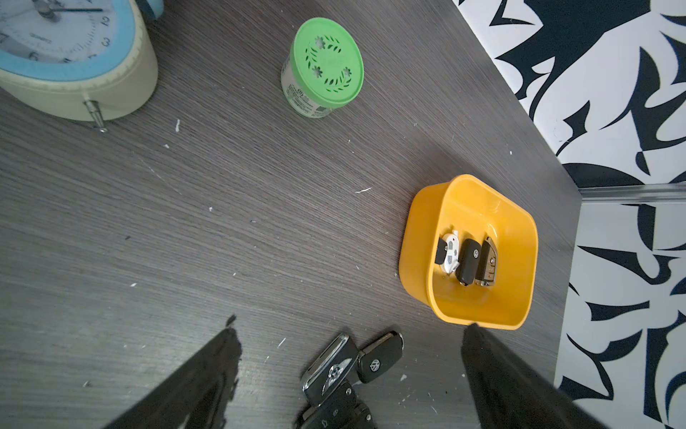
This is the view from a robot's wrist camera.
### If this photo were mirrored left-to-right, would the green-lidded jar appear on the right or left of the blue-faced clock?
left

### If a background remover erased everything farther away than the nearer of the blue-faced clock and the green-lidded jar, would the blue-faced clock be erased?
no

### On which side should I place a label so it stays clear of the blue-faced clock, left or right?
right

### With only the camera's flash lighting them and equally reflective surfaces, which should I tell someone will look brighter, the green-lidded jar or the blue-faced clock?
the blue-faced clock

